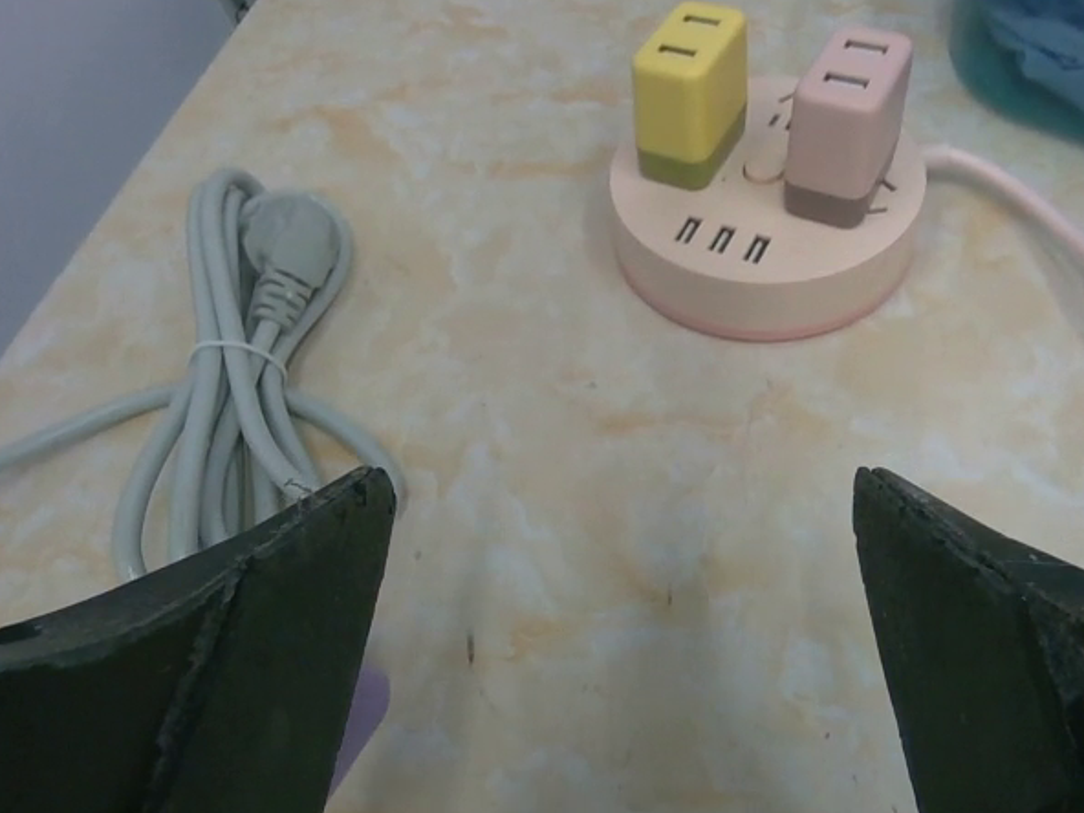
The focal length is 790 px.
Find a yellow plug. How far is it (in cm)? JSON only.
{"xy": [689, 61], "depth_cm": 23.9}
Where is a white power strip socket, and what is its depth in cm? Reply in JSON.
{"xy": [753, 273], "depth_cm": 24.6}
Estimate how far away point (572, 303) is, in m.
0.284
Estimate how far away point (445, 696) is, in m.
0.208
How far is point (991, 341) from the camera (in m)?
0.256
